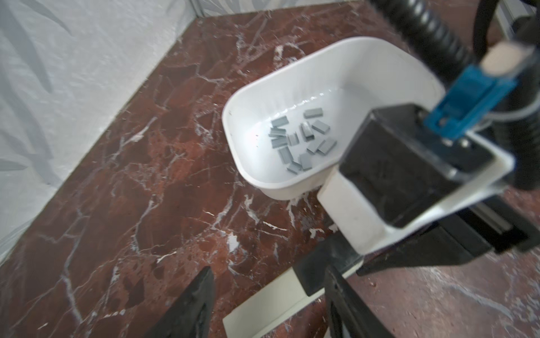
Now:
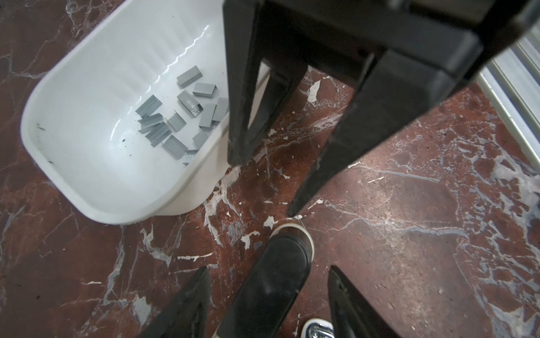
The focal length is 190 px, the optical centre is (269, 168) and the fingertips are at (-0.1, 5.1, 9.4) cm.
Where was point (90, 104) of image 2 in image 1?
[251, 108]
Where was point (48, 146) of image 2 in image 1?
[229, 125]
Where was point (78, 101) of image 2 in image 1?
[247, 105]
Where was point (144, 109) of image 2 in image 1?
[276, 122]
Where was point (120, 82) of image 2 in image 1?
[272, 101]
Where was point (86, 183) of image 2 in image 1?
[240, 153]
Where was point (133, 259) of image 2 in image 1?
[236, 210]
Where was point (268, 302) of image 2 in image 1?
[332, 260]
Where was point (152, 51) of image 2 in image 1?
[299, 90]
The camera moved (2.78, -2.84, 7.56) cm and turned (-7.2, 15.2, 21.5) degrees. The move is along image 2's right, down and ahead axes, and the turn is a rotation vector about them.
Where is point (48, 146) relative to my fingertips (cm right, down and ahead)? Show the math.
Match in image 1: (229, 125)
Lens distortion: small
With the camera's turn undone = (229, 125) rotated by (7.2, -15.2, -21.5) degrees = (150, 124)
Parallax in x = 150 − 48 = 102 px
Pixels from centre = 150 − 269 = -119 px
Depth = (focal length × move right − pixels from centre × move ahead) ÷ parallax = (190 × 2.78 − (-119) × 7.56) ÷ 102 = (528.2 − (-899.64)) ÷ 102 = 1427.84 ÷ 102 = 14.0 cm
Right of the camera = (x − centre x) × depth ÷ focal length = (48 − 269) × 14.0 ÷ 190 = -16.3 cm
Down from the camera = (y − centre y) × depth ÷ focal length = (146 − 168) × 14.0 ÷ 190 = -1.6 cm
From the fingertips = (right, down, depth) − fingertips = (-16.3, -1.6, 14.0) − (-0.1, 5.1, 9.4) = (-16.2, -6.7, 4.6) cm
Would the fingertips close on that exact spot? no
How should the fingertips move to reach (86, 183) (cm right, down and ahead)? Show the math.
Match in image 1: (240, 153)
Lens distortion: small
With the camera's turn undone = (240, 153) rotated by (7.2, -15.2, -21.5) degrees = (176, 150)
Parallax in x = 176 − 86 = 90 px
Pixels from centre = 176 − 269 = -93 px
Depth = (focal length × move right − pixels from centre × move ahead) ÷ parallax = (190 × 2.78 − (-93) × 7.56) ÷ 90 = (528.2 − (-703.08)) ÷ 90 = 1231.28 ÷ 90 = 13.7 cm
Right of the camera = (x − centre x) × depth ÷ focal length = (86 − 269) × 13.7 ÷ 190 = -13.2 cm
Down from the camera = (y − centre y) × depth ÷ focal length = (183 − 168) × 13.7 ÷ 190 = 1.1 cm
From the fingertips = (right, down, depth) − fingertips = (-13.2, 1.1, 13.7) − (-0.1, 5.1, 9.4) = (-13.1, -4.0, 4.3) cm
Would the fingertips close on that exact spot? no
